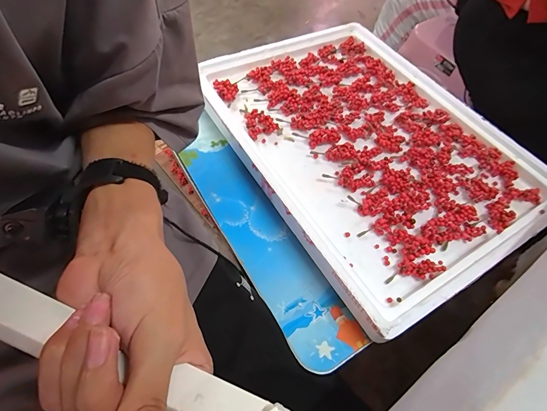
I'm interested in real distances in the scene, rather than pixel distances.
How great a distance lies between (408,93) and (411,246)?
0.382m

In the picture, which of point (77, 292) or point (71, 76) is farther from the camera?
point (71, 76)

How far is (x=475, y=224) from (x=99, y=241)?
0.535 meters

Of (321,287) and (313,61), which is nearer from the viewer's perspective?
(321,287)

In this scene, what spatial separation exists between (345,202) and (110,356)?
441 mm

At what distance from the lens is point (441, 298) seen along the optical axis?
418 mm

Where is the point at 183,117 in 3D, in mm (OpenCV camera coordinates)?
(-101, -99, 370)

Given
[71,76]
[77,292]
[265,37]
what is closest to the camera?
[77,292]

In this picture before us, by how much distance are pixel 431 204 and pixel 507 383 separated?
325mm

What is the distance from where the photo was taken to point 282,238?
20.19 inches

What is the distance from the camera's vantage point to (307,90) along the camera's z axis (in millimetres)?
680

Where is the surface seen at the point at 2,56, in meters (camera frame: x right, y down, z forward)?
(-0.159, -0.087, 0.194)

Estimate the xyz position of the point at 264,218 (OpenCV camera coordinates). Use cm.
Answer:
(-1.3, 2.2, 53.4)

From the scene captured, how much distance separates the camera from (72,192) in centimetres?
24.2

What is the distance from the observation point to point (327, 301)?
46.1 centimetres

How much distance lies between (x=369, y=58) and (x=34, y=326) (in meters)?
0.795

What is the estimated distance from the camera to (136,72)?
263 mm

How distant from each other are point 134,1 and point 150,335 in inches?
8.71

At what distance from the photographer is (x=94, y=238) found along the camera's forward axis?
0.189 meters

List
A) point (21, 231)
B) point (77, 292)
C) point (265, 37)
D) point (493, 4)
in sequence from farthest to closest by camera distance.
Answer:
point (265, 37) → point (493, 4) → point (21, 231) → point (77, 292)

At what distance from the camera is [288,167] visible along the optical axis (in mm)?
565

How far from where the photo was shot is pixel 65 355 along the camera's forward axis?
13.8 cm
